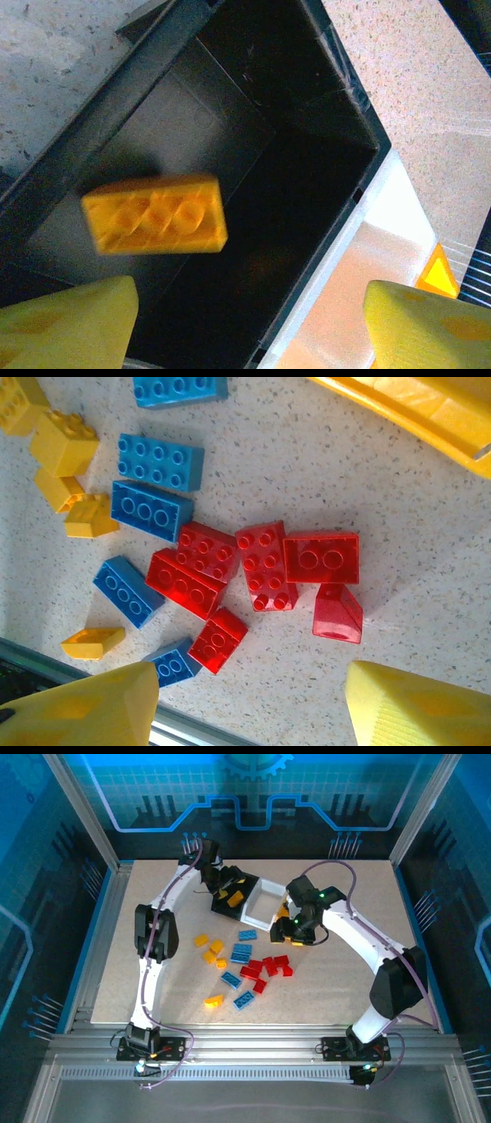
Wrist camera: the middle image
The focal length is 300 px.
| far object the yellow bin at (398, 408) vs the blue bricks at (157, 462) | the blue bricks |
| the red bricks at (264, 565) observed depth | 21.6 centimeters |
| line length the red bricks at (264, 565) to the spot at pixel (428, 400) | 13.1 centimeters |
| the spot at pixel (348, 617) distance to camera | 19.2 centimeters |
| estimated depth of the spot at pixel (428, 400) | 13.6 centimeters |
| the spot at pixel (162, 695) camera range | 33.3 centimeters |
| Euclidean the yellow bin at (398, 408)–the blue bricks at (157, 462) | 15.9 centimeters |
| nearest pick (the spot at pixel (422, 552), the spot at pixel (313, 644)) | the spot at pixel (422, 552) |
